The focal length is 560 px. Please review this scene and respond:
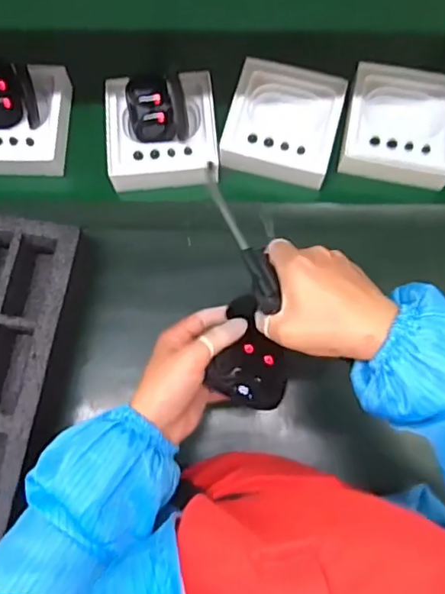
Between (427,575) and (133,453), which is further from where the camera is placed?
(133,453)

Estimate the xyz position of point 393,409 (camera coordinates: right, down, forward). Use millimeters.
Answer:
(113, 74, 374)

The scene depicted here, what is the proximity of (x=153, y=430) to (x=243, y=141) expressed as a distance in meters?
0.413

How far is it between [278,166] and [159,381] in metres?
0.367

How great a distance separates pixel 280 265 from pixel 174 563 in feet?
0.740

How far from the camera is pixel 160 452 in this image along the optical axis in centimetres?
41.8

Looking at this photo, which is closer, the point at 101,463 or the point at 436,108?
the point at 101,463

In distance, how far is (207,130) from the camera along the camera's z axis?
0.688m

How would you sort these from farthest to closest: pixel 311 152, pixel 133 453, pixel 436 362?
1. pixel 311 152
2. pixel 133 453
3. pixel 436 362

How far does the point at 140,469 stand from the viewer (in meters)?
0.404

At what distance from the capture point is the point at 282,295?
16.40 inches

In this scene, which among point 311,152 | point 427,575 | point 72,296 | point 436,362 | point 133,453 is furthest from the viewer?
point 311,152

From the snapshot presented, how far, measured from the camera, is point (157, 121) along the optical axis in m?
0.697

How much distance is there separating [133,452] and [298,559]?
169 millimetres

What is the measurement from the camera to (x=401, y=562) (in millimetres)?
259

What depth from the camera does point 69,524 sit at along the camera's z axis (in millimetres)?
384

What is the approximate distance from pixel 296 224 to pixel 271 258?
28.7cm

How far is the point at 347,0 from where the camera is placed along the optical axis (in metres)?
0.971

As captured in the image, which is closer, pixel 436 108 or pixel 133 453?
pixel 133 453

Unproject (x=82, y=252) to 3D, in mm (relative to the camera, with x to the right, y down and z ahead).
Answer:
(-158, -51, 624)

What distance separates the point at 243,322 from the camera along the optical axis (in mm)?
461

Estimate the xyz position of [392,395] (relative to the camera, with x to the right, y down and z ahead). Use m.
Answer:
(0.113, 0.065, 0.374)

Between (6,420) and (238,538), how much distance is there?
36.6cm
